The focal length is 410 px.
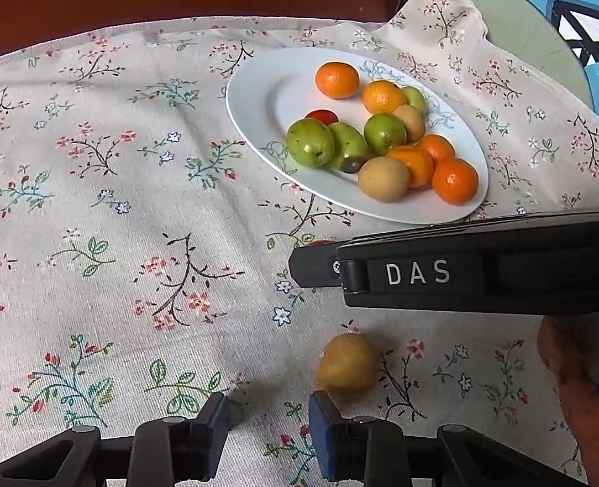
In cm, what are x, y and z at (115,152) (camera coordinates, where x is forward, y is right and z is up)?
(23.7, -11.3, 6.0)

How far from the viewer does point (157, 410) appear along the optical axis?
156 mm

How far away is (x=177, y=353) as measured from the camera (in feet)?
0.563

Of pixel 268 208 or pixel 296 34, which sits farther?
pixel 296 34

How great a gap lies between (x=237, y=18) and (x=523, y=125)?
29.1 centimetres

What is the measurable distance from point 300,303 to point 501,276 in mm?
126

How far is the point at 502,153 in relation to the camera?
0.352 m

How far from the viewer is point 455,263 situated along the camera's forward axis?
96 mm

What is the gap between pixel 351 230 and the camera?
242mm

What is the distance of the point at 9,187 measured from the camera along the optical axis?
206 millimetres

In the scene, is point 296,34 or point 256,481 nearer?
point 256,481

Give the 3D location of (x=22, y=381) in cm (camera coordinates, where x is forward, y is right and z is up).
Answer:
(14.4, -12.2, -5.7)

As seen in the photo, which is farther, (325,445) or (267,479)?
(267,479)

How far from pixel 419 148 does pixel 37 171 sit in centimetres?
24.2

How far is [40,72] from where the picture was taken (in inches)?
10.75

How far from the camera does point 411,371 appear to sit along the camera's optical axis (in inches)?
7.55

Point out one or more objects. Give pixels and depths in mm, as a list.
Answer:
- floral cloth (49,198): 207 mm
- white plate (264,93): 293 mm
- loose brown kiwi (348,366): 166 mm

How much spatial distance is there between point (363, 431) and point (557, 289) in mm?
62
